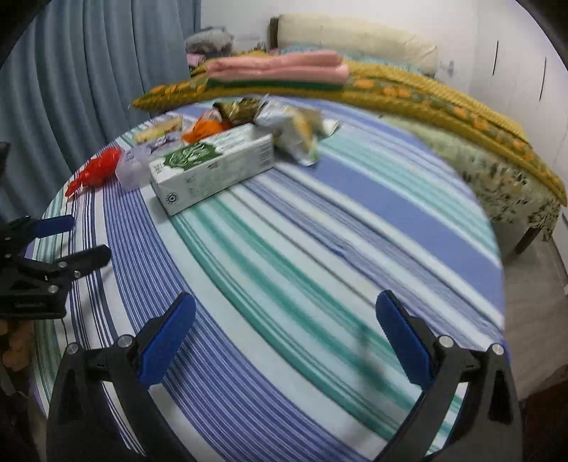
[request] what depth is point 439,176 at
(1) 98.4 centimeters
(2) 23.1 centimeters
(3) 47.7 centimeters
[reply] (2)
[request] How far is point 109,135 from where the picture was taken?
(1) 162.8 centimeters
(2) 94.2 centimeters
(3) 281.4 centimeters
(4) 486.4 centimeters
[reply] (2)
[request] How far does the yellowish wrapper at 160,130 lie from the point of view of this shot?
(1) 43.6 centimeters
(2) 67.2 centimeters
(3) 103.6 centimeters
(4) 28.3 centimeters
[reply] (4)
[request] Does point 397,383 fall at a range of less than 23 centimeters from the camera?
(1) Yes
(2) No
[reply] (1)
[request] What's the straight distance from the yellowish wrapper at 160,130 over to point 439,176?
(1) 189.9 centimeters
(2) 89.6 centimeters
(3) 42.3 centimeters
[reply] (3)
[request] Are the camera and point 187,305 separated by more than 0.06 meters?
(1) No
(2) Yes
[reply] (2)
